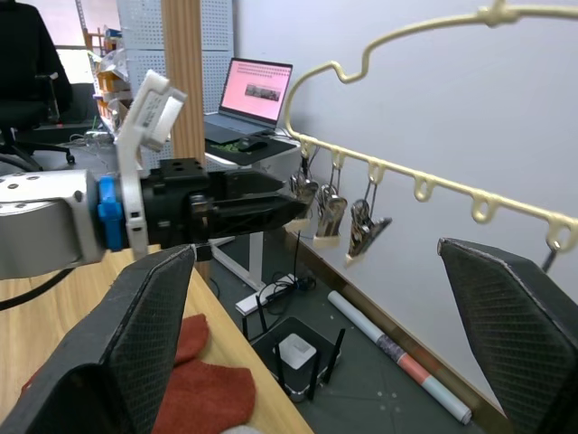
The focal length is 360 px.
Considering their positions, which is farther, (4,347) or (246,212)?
(4,347)

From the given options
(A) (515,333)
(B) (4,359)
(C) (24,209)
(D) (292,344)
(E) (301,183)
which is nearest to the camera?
(A) (515,333)

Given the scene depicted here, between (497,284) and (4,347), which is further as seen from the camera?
(4,347)

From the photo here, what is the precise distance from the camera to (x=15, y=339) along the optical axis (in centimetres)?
38.9

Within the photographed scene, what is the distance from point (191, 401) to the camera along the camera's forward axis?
32.5cm

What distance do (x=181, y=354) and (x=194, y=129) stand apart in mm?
298

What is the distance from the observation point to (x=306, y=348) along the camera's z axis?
1.194 meters

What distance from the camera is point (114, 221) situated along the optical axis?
0.216 meters

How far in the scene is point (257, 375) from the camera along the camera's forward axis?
36.9 centimetres

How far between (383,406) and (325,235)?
1.048 metres

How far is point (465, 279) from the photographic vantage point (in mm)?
93

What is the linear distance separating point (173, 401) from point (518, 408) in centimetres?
32.4

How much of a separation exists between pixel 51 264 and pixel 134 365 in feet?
0.596

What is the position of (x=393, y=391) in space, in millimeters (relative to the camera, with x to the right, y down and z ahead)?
(334, 574, 1145)

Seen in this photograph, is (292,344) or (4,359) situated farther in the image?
(292,344)

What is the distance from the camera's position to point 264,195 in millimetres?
244

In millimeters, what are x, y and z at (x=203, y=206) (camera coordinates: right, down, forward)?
(-55, -6, 223)

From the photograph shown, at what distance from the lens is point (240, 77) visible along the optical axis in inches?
58.12

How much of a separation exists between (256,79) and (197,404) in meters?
1.312

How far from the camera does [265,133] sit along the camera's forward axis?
1.292m

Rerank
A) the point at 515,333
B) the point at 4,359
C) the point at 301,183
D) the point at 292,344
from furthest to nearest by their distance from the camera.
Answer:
the point at 292,344
the point at 4,359
the point at 301,183
the point at 515,333

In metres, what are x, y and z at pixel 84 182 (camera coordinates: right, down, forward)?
(-0.124, -0.020, 0.211)

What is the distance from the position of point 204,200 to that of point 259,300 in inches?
47.53
